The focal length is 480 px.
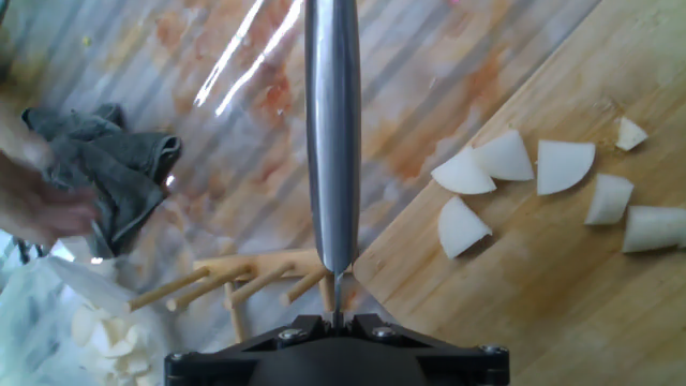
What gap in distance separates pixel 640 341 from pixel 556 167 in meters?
0.13

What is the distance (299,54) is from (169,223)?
20.9 centimetres

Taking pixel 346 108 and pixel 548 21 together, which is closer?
pixel 346 108

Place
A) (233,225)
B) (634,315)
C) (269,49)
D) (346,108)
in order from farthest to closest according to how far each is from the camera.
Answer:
(233,225) → (269,49) → (634,315) → (346,108)

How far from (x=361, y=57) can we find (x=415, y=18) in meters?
0.05

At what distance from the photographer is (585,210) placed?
320 mm

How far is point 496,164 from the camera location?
0.32 m

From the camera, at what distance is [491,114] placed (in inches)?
13.78

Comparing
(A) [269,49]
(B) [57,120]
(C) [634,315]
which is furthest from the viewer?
(B) [57,120]

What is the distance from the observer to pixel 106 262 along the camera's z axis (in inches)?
19.76

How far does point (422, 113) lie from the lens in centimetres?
36.8

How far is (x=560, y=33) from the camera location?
327 mm

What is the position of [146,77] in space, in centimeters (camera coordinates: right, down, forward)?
(-18.8, -10.4, 45.7)

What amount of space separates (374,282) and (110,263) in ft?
0.95

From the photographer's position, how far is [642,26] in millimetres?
297

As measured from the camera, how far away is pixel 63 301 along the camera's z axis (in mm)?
532

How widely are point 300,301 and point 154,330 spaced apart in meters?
0.14

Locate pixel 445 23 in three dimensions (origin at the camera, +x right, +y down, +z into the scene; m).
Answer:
(0.072, -0.120, 0.353)

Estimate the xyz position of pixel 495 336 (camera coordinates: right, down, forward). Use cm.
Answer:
(10.9, 10.8, 35.5)

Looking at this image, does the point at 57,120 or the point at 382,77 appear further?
the point at 57,120

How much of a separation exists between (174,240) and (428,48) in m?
0.30

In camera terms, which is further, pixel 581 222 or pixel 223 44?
pixel 223 44

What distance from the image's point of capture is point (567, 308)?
0.33 metres
